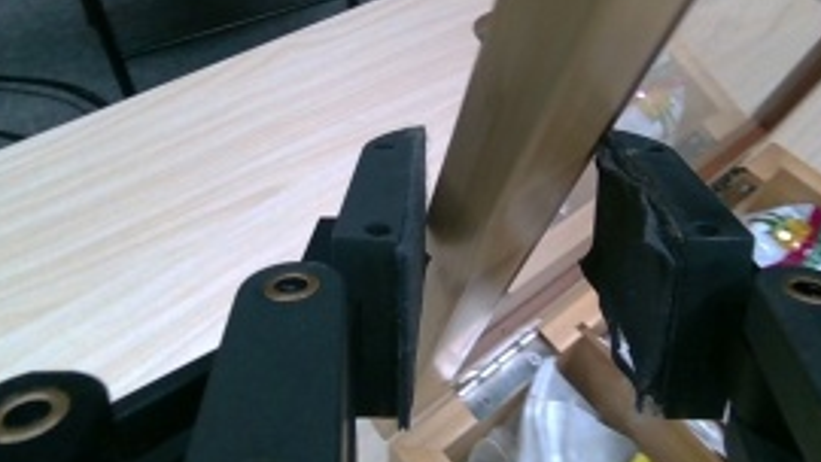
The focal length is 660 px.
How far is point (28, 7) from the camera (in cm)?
141.3
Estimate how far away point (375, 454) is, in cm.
27.4
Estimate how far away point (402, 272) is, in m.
0.08
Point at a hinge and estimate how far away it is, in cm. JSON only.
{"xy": [488, 387], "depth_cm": 22.3}
